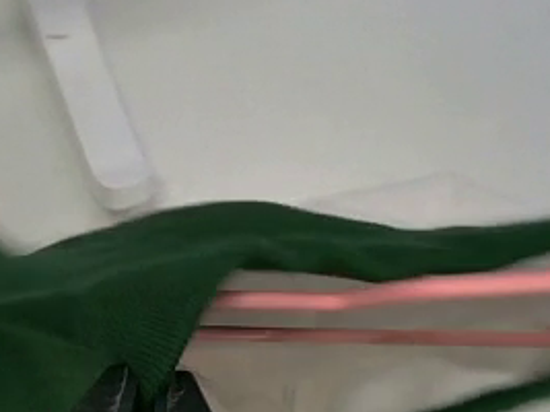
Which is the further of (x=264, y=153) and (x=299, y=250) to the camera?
(x=264, y=153)

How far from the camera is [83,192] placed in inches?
17.09

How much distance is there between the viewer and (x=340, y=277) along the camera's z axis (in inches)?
6.49

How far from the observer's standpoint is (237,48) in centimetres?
48.7

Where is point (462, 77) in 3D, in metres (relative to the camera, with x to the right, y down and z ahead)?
(0.117, -0.080, 0.537)

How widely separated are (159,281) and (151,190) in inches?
11.56

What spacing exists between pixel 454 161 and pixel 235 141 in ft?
0.466

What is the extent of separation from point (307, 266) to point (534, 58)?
1.451 feet

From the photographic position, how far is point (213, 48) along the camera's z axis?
0.481 m

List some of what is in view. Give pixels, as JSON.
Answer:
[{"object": "green collar", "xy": [40, 332]}]

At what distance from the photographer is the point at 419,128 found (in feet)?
1.701

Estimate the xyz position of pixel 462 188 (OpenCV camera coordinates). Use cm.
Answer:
(11.5, -1.0, 52.0)

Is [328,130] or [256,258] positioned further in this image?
[328,130]

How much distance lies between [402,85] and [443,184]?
0.066m

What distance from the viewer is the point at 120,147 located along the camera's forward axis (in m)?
0.430

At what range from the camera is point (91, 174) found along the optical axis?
42.2 centimetres

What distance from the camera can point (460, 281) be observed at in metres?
0.158

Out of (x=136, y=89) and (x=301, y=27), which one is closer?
(x=136, y=89)
